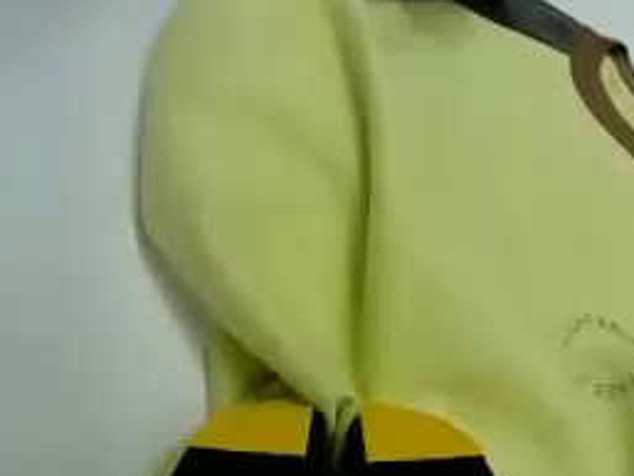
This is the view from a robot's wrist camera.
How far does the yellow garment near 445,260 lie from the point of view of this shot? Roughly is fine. 0.14 metres
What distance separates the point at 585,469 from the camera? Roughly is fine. 0.12 metres
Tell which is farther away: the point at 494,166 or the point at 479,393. the point at 494,166
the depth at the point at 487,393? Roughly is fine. 0.12 metres
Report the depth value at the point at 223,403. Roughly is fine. 0.13 metres
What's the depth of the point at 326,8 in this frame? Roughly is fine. 0.18 metres
